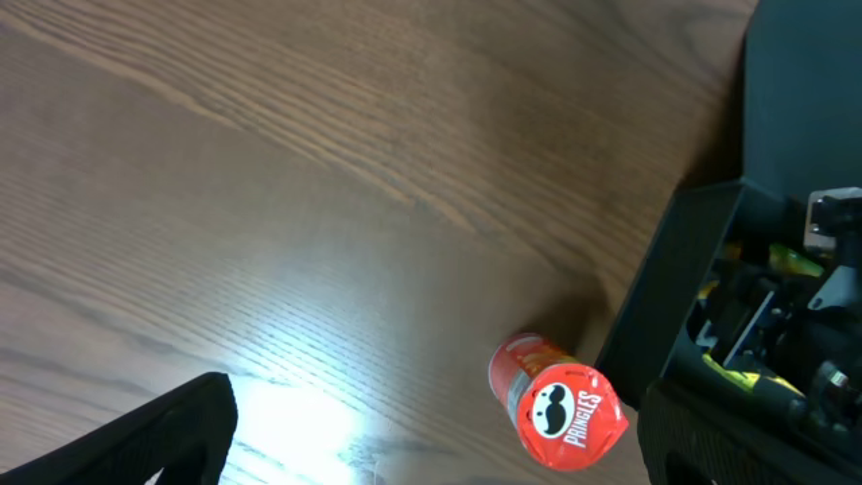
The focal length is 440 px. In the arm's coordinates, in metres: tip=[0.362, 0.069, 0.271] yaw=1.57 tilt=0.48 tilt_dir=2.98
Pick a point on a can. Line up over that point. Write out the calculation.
Can: at (558, 398)
Where the gripper would land: (405, 286)
Error right in the picture ~ 0.099 m
Error up in the picture ~ -0.065 m
Picture right, in the arm's axes = (cos(yaw), sin(yaw)) = (cos(1.57), sin(1.57)) = (0.001, 1.000)
Picture up, in the arm's axes = (-sin(yaw), cos(yaw)) = (-1.000, 0.001)
Move = error right * picture right + error up * picture up = 0.099 * (0.001, 1.000) + (-0.065) * (-1.000, 0.001) = (0.065, 0.099) m
Target = tip + move = (0.362, 0.069) + (0.065, 0.099) = (0.427, 0.168) m
Distance to move = sqrt(0.065**2 + 0.099**2) = 0.118 m
Already lined up (within 0.02 m)? 0.118 >= 0.02, so no
